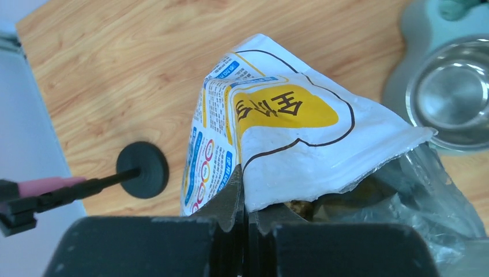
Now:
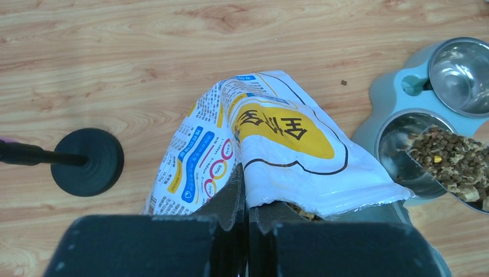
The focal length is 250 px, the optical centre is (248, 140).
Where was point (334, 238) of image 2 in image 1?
on the gripper
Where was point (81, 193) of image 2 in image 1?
[146, 196]
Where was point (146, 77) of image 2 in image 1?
[162, 83]
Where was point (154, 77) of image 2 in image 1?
[168, 81]
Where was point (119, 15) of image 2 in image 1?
[121, 29]
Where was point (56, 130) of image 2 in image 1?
[112, 149]
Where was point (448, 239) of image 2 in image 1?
out of view
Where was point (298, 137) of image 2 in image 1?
moved
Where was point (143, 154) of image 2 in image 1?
[181, 154]
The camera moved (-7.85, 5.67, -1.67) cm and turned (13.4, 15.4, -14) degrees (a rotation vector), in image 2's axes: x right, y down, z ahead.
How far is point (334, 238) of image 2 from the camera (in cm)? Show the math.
In image 1: it moves with the camera, so can't triangulate
Estimated depth ≈ 3.3 cm
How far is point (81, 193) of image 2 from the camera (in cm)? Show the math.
In image 1: (146, 196)
Lens distortion: small
With the camera's turn undone = (146, 196) rotated by (-13.4, -15.4, 14) degrees = (20, 234)
Parallax in x = 20 - 81 = -61 px
Pixels from centre = 20 - 248 = -228 px
Depth = (focal length × move right - pixels from centre × move ahead) / parallax = (250 × (-7.85) - (-228) × (-1.67)) / (-61) = (-1962.5 - 380.76) / (-61) = -2343.26 / (-61) = 38.4 cm
